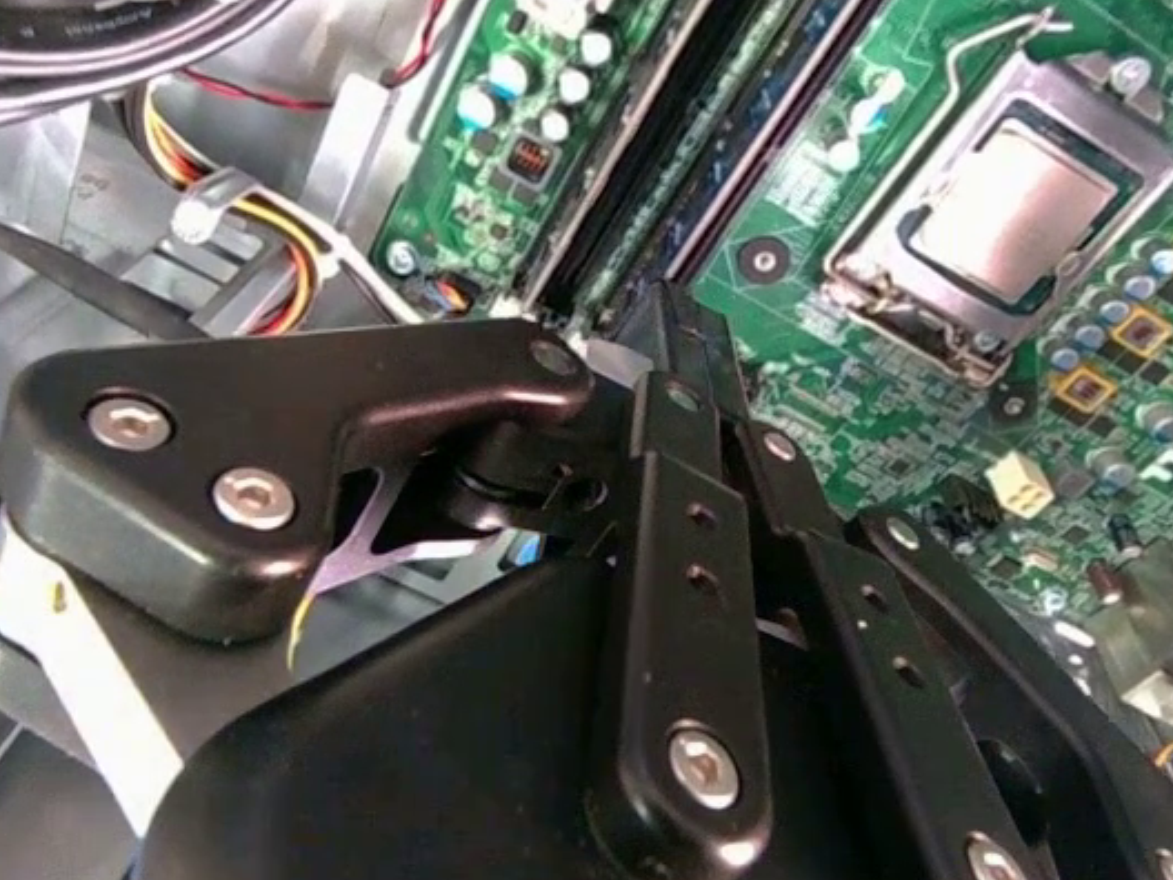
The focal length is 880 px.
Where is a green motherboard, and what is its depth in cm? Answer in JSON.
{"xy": [1014, 278], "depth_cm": 19.6}
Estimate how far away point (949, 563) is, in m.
0.122
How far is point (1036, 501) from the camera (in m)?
0.221
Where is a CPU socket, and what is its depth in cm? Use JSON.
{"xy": [974, 241], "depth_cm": 19.2}
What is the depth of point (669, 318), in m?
0.156
